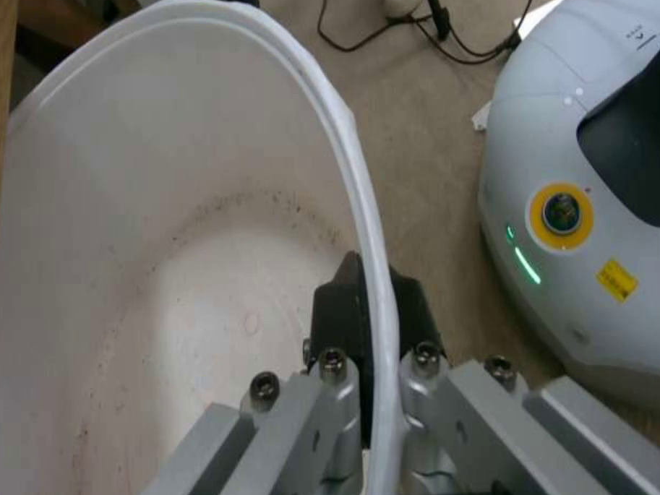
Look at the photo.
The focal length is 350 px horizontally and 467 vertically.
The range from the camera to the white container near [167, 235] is 24.8 centimeters.
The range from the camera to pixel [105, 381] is 23.4 centimeters.
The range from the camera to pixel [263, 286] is 22.2 centimeters.
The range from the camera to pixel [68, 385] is 22.6 centimeters.
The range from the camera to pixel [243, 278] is 22.8 centimeters.
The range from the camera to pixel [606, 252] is 50.1 centimeters.
